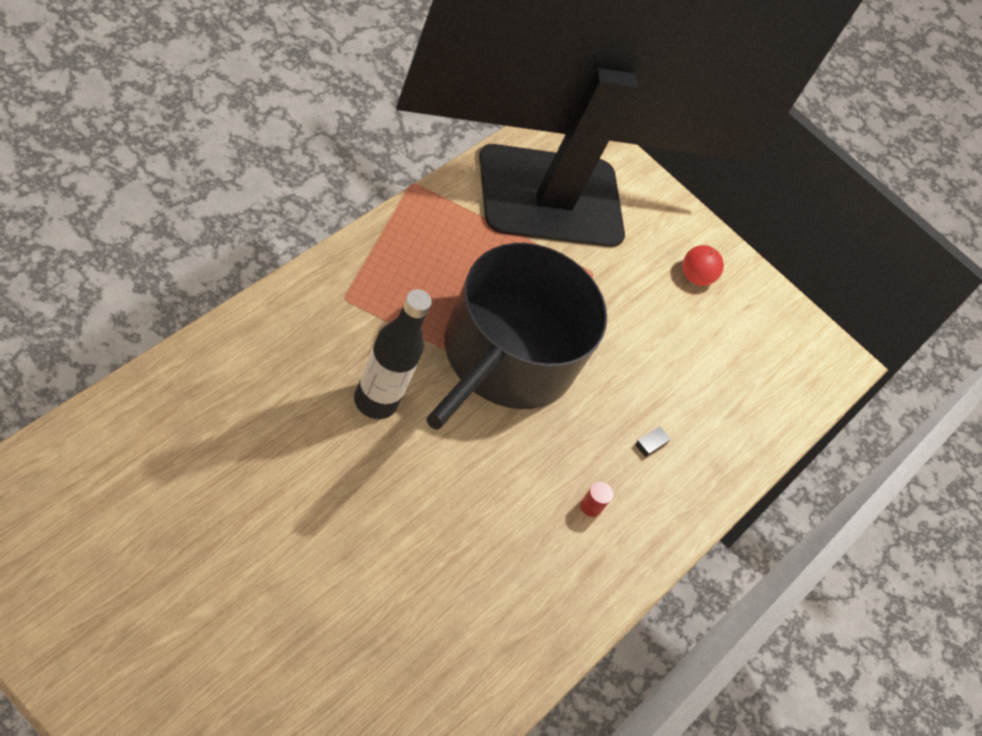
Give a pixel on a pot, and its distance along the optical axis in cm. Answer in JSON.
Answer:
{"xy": [526, 322], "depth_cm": 205.7}

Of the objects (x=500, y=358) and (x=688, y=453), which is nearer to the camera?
(x=500, y=358)

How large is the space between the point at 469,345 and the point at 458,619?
1.199 ft

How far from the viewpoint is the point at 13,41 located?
10.281 ft

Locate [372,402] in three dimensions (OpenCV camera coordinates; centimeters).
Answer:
(-15.2, 4.4, 187.3)

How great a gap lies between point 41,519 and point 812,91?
2.68 meters

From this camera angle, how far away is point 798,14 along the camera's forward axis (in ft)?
6.31

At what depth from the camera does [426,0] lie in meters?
3.58

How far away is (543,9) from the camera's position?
6.161 ft

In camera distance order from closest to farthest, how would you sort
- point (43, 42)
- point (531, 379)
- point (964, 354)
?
point (531, 379), point (43, 42), point (964, 354)

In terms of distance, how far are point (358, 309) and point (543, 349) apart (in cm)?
26.5

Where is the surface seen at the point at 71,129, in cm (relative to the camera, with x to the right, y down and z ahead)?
(-87.9, -49.9, 305.0)

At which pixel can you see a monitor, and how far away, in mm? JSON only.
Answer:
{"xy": [612, 91], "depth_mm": 1979}

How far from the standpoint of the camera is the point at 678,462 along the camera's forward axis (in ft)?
6.58

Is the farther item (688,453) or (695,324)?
(695,324)

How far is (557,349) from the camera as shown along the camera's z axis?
2.05 m

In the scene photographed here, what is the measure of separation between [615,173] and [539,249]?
0.32m

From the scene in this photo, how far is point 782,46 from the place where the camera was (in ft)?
6.46

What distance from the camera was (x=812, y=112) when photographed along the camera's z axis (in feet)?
12.38
